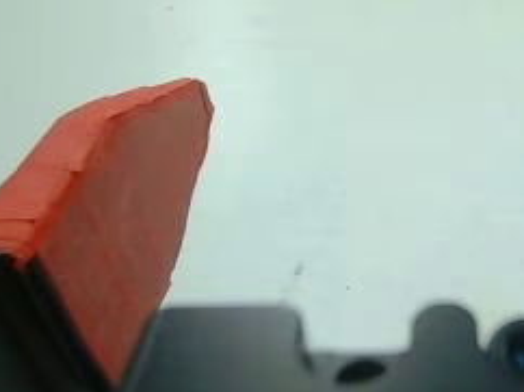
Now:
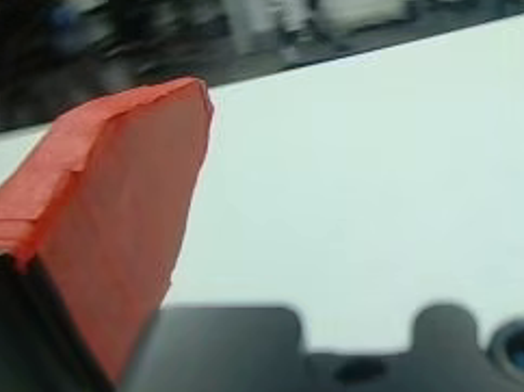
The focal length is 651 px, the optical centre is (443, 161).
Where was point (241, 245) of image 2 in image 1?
[296, 113]
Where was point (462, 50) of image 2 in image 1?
out of view
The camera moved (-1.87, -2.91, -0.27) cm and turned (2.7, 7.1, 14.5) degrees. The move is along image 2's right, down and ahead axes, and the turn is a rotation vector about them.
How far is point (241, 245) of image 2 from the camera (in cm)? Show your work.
Match in image 1: (296, 113)
Lens distortion: small
Without the rotation = (296, 113) rotated by (-2.7, -7.1, -14.5) degrees = (206, 192)
Disparity in y = 192 - 245 = -53 px
Pixels from centre = 192 - 161 = 31 px
Depth = (focal length × move down - pixels from centre × move ahead) / disparity = (651 × (-2.91) - 31 × (-0.27)) / (-53) = (-1894.41 - (-8.37)) / (-53) = -1886.04 / (-53) = 35.6 cm
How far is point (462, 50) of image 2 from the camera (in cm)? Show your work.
Match in image 1: out of view, so can't triangulate
Depth ≈ 63.2 cm
